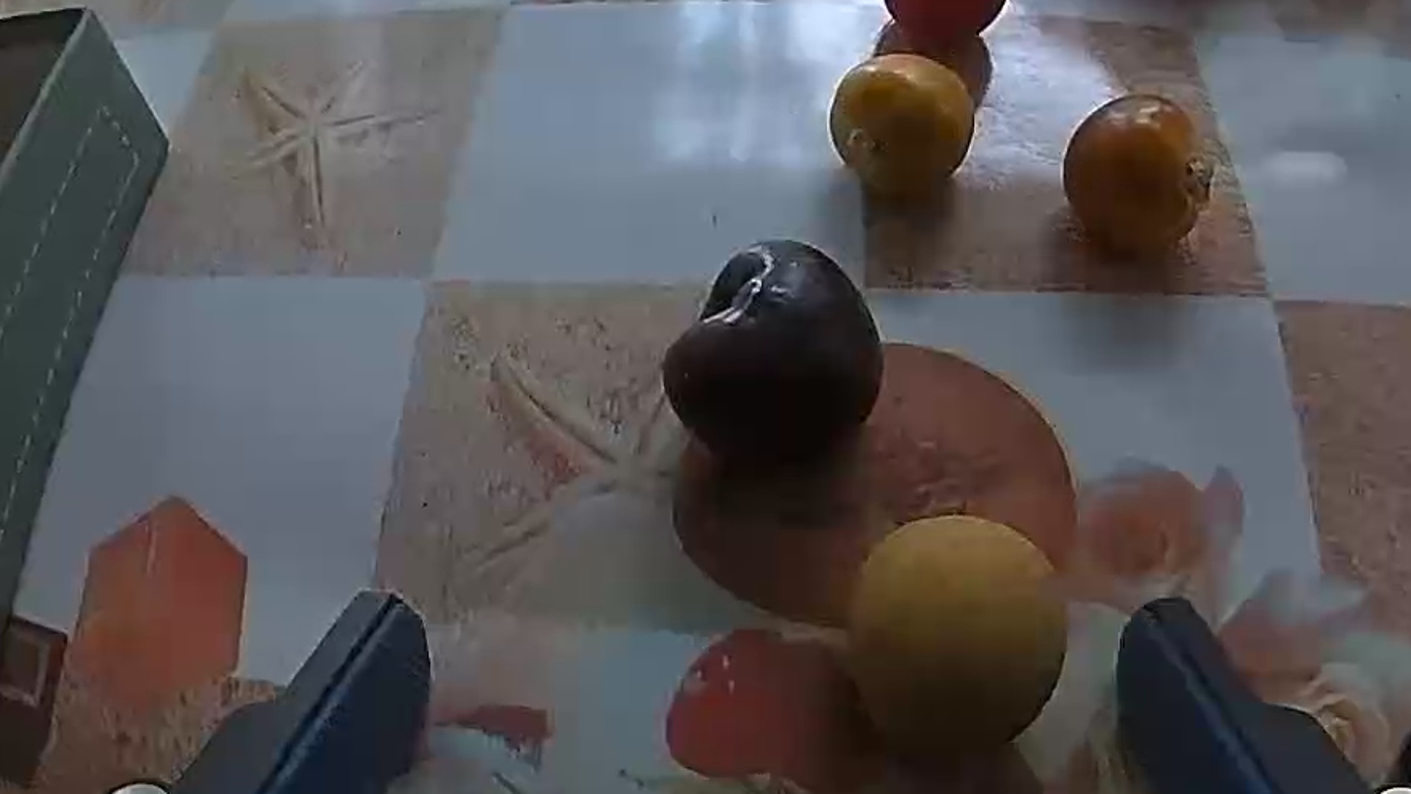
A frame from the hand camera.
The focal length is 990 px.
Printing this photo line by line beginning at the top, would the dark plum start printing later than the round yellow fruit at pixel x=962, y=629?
No
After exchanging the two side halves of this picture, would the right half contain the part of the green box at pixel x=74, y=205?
Yes
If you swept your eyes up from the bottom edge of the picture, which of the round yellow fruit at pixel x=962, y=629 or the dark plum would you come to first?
The round yellow fruit
